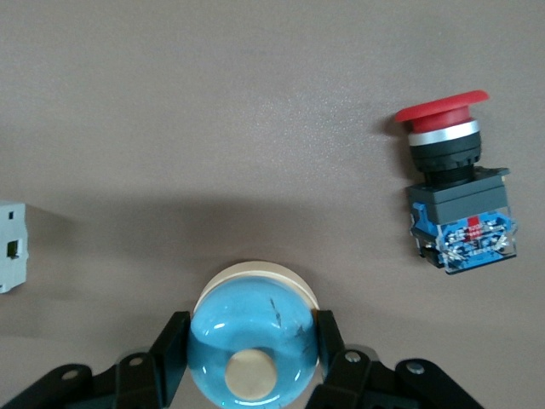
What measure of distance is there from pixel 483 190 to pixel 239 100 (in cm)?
12.0

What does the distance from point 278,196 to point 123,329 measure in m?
0.110

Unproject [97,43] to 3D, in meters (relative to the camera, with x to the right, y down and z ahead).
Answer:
(-0.086, -0.079, 0.159)

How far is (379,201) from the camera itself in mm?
171

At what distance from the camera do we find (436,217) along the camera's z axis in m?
0.145

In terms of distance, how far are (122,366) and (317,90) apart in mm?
144

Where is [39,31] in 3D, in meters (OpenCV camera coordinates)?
(-0.114, -0.084, 0.158)

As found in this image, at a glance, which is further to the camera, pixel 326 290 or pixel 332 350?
pixel 326 290

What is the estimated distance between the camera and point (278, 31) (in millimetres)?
161

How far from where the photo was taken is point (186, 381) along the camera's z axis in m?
0.180

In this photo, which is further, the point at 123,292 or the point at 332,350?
the point at 123,292

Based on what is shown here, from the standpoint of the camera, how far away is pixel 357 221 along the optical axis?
17.2cm

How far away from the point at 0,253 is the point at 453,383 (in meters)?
0.194

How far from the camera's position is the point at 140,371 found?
10.7 cm

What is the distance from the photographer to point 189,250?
172 millimetres

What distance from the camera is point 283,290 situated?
13.8 cm

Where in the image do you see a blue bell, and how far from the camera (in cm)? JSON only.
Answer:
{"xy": [253, 342], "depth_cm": 12.7}

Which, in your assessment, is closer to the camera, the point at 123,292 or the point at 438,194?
the point at 438,194
